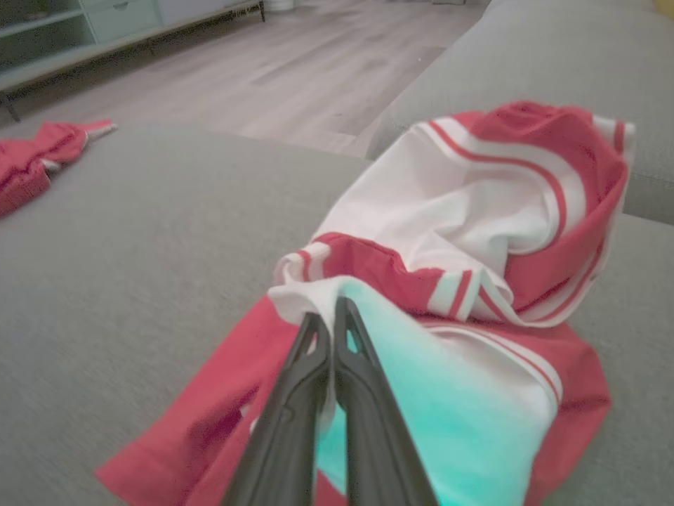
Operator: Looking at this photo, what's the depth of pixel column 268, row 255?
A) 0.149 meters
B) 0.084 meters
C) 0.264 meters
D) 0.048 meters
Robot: C
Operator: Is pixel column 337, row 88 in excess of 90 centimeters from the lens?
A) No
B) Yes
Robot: B
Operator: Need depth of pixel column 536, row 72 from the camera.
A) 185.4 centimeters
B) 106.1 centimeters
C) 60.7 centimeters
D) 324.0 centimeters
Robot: C
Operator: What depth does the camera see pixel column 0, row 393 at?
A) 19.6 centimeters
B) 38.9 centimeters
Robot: A
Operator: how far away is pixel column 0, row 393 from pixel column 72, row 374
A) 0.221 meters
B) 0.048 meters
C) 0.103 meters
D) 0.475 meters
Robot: B
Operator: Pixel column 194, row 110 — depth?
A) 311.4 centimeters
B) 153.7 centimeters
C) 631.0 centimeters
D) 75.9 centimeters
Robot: B
